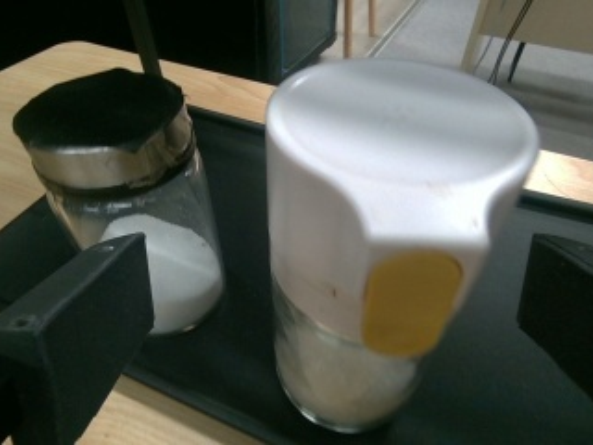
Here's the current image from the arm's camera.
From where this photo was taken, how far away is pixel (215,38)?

1.252 m or so.

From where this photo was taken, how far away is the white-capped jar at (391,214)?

0.066 m or so.

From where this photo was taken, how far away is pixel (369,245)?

0.065 m or so.

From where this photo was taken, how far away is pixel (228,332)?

0.194 m or so.

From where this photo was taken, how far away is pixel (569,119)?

1.530 m or so.

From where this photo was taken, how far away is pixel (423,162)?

0.077 m or so.

